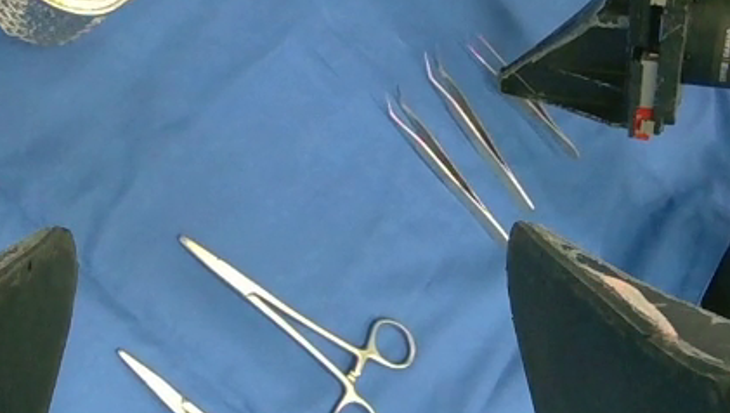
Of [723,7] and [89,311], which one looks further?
[723,7]

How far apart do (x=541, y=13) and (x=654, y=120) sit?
147mm

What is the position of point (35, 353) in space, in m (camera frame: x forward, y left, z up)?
(0.122, 0.055, -0.024)

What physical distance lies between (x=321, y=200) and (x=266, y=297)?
2.37 inches

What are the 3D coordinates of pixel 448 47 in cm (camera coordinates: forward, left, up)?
(45.9, -5.0, 9.7)

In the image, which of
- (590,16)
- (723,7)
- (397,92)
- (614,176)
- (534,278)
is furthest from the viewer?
(614,176)

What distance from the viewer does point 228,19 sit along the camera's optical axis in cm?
37.5

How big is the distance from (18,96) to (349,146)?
0.171 m

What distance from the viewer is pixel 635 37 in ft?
1.267

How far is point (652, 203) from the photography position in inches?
21.10

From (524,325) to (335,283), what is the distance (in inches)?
9.85

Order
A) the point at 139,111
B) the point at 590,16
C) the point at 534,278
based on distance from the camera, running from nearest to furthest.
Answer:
the point at 534,278 < the point at 139,111 < the point at 590,16

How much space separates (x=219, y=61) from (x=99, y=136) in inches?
2.91

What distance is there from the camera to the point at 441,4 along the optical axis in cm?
46.3

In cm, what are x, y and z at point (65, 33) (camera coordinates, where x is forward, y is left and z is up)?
(30.0, 12.6, 7.2)

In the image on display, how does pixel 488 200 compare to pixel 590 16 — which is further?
pixel 488 200

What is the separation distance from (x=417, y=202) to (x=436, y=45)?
0.328 feet

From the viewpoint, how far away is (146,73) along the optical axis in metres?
0.346

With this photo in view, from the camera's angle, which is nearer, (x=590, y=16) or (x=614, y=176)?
(x=590, y=16)

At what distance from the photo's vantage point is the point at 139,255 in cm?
33.1

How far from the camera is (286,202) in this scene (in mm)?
379

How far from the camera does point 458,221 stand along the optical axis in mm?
440

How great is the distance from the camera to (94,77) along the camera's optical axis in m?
0.331
